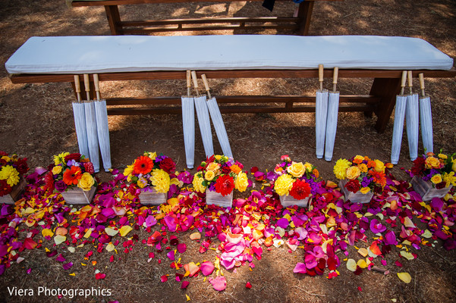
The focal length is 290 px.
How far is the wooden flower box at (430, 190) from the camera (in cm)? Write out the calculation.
Edges: (410, 180), (449, 191)
Actual size ≈ 31.1 cm
Apparent size = sqrt((449 - 410)^2 + (191 - 180)^2) = 41 px
Distance = focal length * actual size / apparent size = 290 * 31.1 / 41 = 220.0 cm
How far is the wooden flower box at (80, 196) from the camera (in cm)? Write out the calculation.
Edges: (60, 193), (95, 192)
Actual size ≈ 25.8 cm
Apparent size = sqrt((95 - 60)^2 + (193 - 192)^2) = 35 px
Distance = focal length * actual size / apparent size = 290 * 25.8 / 35 = 213.8 cm
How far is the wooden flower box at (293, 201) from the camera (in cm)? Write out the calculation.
Edges: (279, 200), (311, 200)
Actual size ≈ 23.4 cm
Apparent size = 311 - 279 = 32 px
Distance = focal length * actual size / apparent size = 290 * 23.4 / 32 = 212.1 cm
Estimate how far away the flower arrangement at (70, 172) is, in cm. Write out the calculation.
Edges: (44, 179), (96, 179)
Actual size ≈ 36.4 cm
Apparent size = 96 - 44 = 52 px
Distance = focal length * actual size / apparent size = 290 * 36.4 / 52 = 203.0 cm
